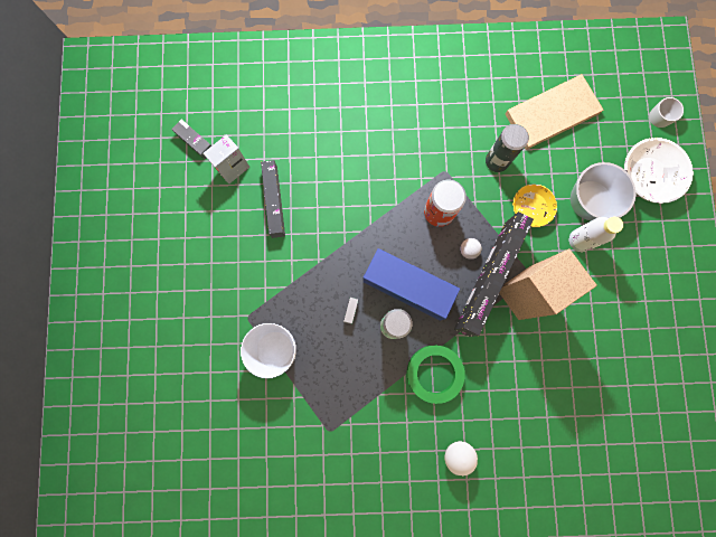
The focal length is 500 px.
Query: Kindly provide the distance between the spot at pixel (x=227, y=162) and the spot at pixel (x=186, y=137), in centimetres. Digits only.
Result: 14.4
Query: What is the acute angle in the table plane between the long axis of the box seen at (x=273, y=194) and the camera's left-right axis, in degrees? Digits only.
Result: 82
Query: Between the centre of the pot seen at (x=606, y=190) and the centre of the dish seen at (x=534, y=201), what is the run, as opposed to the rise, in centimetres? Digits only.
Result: 13.2
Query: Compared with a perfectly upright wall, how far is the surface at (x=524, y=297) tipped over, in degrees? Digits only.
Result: 0
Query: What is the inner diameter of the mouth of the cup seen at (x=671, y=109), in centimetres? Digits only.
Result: 4.9
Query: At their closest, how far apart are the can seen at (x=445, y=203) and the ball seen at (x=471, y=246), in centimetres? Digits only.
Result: 4.9
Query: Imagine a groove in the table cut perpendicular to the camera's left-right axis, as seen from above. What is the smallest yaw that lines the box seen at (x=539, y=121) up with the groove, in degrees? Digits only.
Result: 65
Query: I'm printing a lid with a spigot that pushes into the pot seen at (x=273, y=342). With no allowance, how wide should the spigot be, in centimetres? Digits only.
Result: 10.0
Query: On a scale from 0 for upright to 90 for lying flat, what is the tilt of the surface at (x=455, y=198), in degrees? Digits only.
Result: 90
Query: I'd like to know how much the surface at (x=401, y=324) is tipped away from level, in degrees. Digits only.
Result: 0
